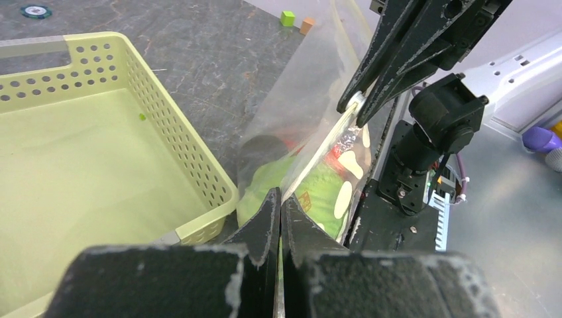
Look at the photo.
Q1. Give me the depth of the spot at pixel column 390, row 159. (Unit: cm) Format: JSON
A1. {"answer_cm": 46.0}

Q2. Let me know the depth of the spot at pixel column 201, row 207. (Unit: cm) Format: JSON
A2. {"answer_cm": 33.3}

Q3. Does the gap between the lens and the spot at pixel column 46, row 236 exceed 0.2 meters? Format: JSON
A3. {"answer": true}

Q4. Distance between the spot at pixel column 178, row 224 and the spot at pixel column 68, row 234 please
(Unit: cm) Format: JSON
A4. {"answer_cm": 10.2}

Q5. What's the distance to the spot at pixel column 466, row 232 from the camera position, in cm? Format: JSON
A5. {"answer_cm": 42.0}

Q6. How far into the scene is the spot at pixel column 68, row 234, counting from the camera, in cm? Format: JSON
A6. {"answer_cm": 27.9}

